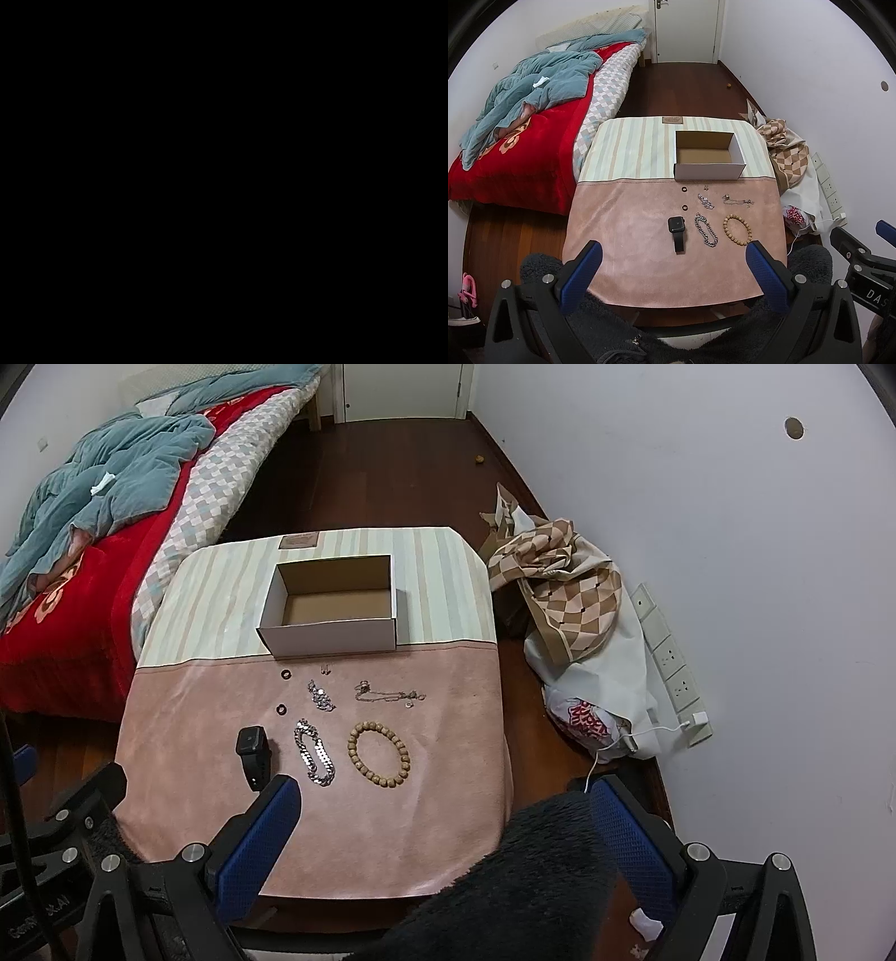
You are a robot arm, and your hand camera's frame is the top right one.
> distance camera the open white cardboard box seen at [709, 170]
Roughly 438 millimeters from the viewpoint.
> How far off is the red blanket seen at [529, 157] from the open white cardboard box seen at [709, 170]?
Looks like 611 millimeters.
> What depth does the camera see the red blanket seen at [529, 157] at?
That's 469 millimeters.
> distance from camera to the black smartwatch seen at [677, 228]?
349 millimeters from the camera.
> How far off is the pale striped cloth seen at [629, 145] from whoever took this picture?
About 540 millimeters from the camera.
